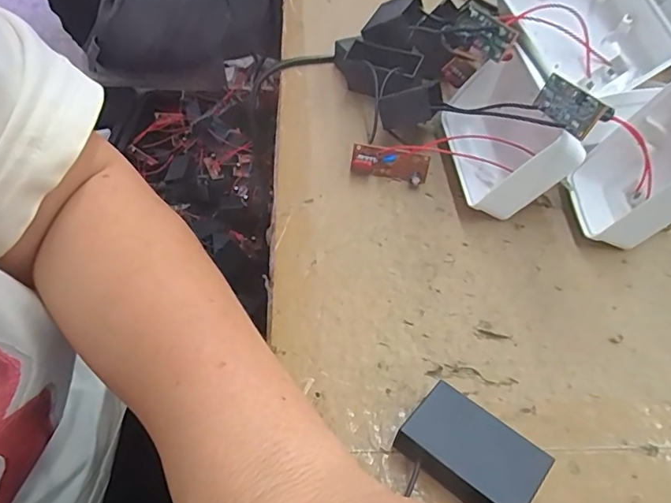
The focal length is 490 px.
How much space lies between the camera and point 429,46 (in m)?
0.326

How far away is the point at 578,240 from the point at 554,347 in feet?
0.235

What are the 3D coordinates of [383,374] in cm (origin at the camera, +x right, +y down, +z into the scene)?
(2.1, 5.4, 20.9)

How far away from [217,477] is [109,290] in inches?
3.68

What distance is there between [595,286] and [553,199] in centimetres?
6.0

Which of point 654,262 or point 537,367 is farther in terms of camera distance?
point 654,262

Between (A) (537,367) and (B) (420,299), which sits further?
(B) (420,299)

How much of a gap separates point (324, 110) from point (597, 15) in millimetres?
166

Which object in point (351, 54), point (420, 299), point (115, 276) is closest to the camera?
point (115, 276)

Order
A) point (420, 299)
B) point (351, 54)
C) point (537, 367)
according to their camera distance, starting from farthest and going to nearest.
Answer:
1. point (351, 54)
2. point (420, 299)
3. point (537, 367)

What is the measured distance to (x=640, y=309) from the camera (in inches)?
9.36

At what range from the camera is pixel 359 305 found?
0.766 ft

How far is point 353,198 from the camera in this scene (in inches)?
11.31

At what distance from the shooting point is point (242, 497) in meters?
0.121

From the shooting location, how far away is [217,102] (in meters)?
0.812

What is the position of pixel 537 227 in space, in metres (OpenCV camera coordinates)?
(0.109, -0.011, 0.276)

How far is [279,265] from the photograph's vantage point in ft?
0.819

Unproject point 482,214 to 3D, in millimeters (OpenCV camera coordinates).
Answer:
(80, -18, 277)

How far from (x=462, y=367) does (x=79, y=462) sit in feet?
0.768

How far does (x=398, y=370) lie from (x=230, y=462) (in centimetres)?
10.0

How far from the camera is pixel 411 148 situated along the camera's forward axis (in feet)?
0.947

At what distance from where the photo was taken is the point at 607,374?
21.3 cm

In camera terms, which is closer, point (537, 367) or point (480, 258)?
point (537, 367)
